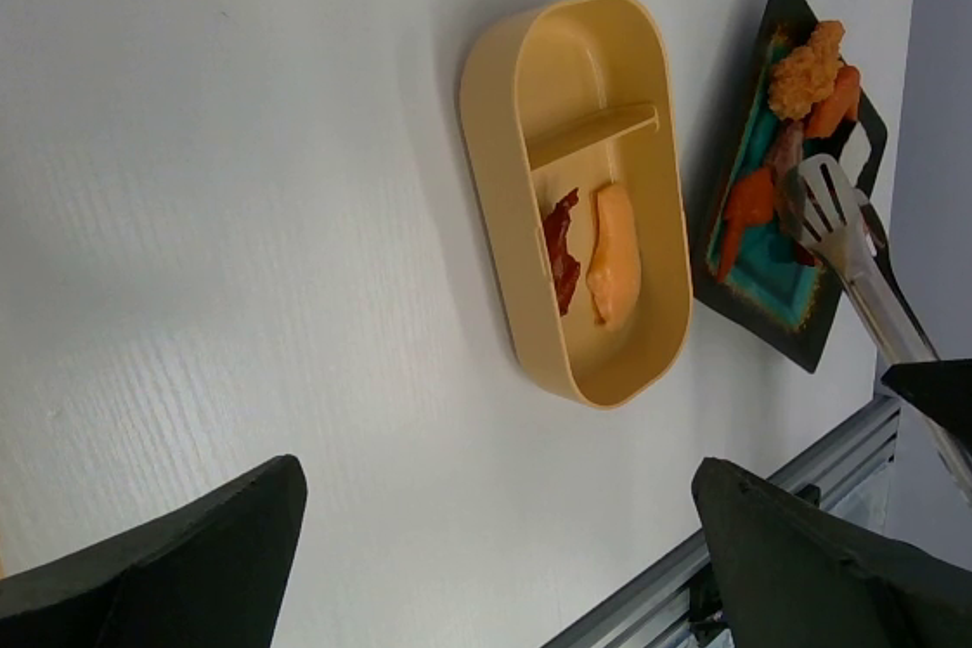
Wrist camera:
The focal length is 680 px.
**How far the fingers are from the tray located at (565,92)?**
0.245 m away.

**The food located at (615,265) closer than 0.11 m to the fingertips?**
no

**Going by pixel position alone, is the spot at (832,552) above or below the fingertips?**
The spot at (832,552) appears below the fingertips in the picture.

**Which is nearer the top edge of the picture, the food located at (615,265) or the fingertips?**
The food located at (615,265) is closer to the top edge than the fingertips.

